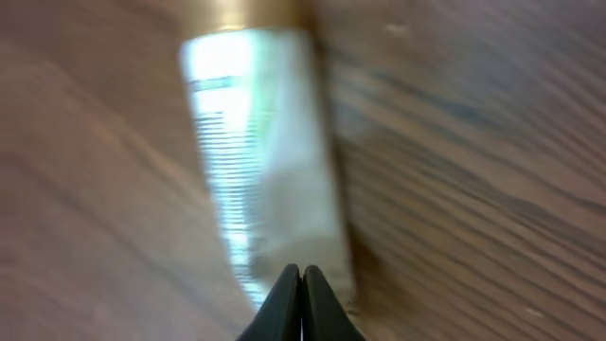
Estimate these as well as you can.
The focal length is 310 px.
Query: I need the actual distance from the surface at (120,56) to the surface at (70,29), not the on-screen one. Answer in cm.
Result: Best guess: 3.5 centimeters.
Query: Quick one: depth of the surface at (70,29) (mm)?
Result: Estimated at 176 millimeters.
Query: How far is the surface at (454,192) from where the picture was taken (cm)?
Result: Around 15.0 centimeters.
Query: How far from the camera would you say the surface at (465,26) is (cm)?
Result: Approximately 13.0 centimeters.
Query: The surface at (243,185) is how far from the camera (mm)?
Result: Maybe 131 millimeters.
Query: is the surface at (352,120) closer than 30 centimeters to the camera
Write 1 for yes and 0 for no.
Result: 1
